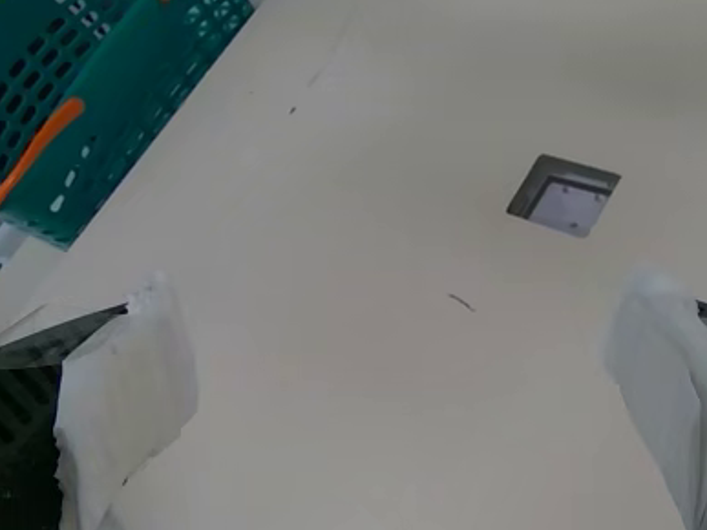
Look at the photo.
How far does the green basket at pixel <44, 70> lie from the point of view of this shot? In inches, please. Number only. 34.0
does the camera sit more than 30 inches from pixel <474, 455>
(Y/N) N
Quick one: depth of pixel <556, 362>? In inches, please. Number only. 16.0
